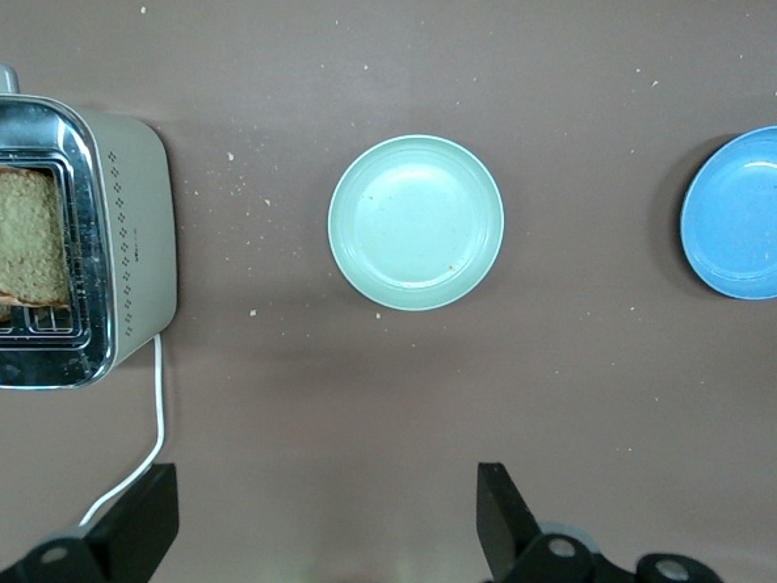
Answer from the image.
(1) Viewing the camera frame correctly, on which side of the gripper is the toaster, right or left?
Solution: Left
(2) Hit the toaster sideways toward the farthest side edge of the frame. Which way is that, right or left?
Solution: Right
